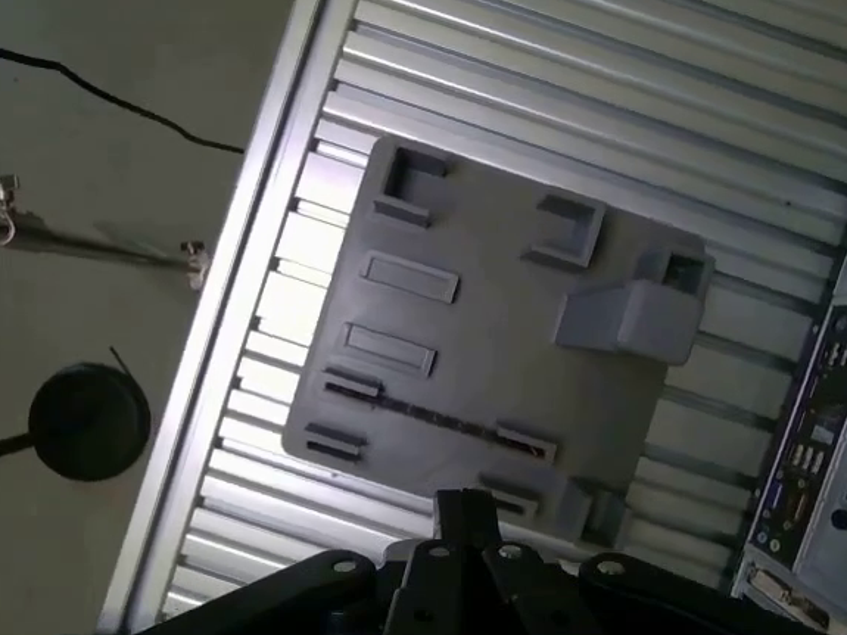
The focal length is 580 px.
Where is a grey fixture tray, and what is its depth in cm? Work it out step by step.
Location: (441, 382)
Edges: (329, 291), (659, 395)
Apparent span = √((659 - 329)² + (395 - 291)²) = 346 px
True span ≈ 21.6 cm
Depth = focal length · true span / apparent span = 580 · 21.6 / 346 = 36.2 cm
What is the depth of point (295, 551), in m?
0.370
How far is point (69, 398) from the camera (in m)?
1.149
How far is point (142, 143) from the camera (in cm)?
116.6
